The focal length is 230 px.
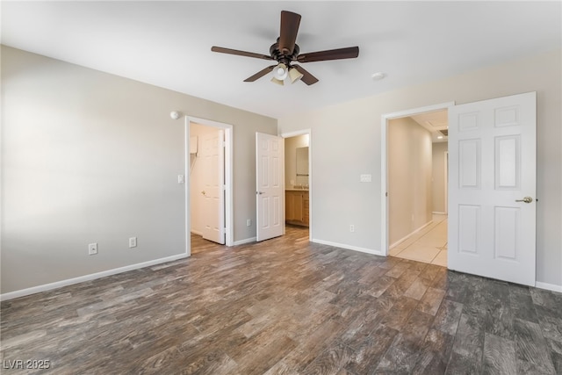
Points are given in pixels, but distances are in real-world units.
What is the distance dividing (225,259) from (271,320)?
1.70 m

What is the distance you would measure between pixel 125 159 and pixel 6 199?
110cm

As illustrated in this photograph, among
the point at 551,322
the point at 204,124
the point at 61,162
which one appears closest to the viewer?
the point at 551,322

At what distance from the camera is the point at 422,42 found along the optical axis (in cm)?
220

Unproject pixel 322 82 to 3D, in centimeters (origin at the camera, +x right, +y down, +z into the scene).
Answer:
(56, -141, 310)

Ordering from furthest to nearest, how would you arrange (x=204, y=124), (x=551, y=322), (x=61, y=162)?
(x=204, y=124), (x=61, y=162), (x=551, y=322)

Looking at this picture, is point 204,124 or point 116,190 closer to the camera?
point 116,190

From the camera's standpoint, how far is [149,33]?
207cm

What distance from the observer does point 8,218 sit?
2.26 m

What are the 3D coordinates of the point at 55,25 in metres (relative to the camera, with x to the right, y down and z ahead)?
(-1.93, -1.39, 1.97)

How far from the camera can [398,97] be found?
3.35 metres

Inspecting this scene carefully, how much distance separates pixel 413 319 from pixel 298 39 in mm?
2659

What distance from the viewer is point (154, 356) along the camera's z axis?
153cm

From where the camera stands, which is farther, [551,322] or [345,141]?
[345,141]

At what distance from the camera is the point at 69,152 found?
2582mm

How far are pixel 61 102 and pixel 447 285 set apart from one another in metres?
4.68

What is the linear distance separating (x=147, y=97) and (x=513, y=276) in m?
4.95

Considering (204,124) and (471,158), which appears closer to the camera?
(471,158)

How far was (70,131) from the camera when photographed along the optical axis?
2.58 metres

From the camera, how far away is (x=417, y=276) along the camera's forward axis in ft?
9.09

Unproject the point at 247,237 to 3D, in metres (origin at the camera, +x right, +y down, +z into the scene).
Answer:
(-0.65, 0.96, 4.41)

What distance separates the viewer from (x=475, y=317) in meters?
1.93

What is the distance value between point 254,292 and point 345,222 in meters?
2.14
